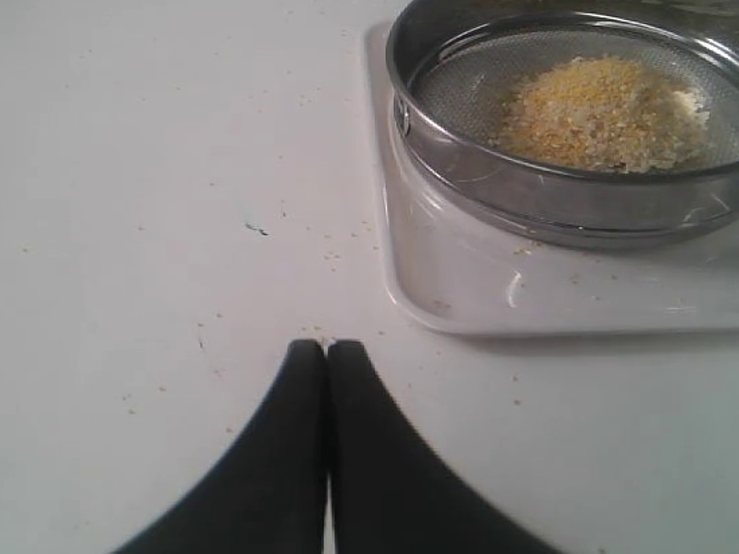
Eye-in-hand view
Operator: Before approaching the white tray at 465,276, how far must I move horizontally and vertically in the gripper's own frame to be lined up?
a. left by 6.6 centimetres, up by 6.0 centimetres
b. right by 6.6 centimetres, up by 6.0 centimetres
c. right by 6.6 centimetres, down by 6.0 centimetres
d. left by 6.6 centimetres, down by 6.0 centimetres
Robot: c
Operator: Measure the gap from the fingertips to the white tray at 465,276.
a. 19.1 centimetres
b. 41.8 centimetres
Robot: a
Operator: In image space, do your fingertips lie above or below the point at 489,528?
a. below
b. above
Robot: b
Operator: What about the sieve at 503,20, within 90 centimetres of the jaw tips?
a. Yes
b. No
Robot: a
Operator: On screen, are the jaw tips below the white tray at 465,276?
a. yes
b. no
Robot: a
